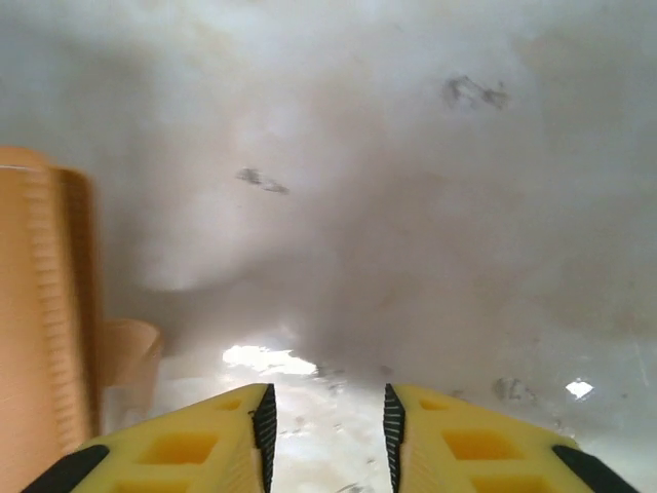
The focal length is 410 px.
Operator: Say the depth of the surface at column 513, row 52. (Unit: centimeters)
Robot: 8.5 cm
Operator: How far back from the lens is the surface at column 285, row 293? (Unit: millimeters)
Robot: 109 mm
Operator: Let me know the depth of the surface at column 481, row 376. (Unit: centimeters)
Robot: 10.0 cm
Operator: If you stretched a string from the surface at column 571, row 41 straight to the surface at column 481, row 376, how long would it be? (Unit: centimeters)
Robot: 7.7 cm
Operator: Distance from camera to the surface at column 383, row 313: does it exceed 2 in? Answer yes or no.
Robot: yes
